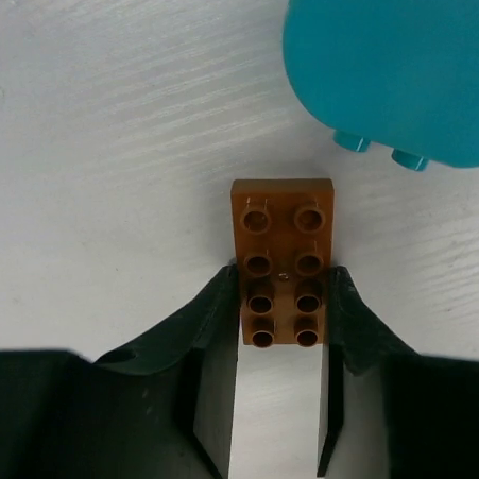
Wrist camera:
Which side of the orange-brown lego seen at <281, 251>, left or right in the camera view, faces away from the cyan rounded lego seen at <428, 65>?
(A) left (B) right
A

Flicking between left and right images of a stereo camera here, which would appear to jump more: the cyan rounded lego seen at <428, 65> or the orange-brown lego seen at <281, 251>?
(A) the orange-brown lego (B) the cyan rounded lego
B

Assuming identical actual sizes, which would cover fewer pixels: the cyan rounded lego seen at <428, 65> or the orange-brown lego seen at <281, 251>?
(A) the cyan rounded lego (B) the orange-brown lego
B

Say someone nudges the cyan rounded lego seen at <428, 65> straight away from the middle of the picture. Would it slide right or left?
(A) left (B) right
B

